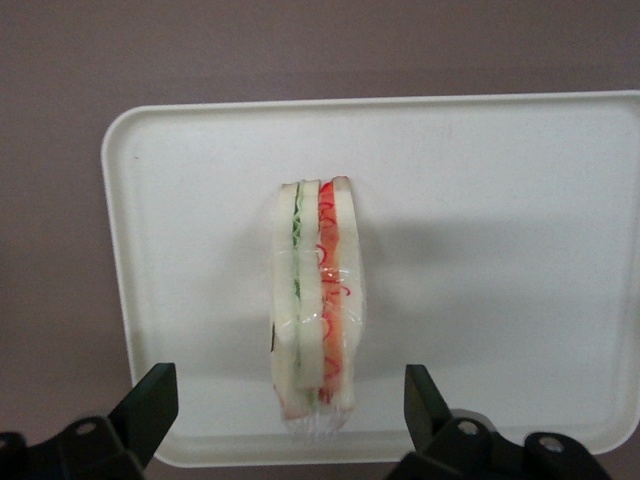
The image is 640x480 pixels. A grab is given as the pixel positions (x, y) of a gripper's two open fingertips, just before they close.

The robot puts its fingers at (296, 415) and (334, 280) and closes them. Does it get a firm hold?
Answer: No

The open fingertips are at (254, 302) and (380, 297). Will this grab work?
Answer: Yes

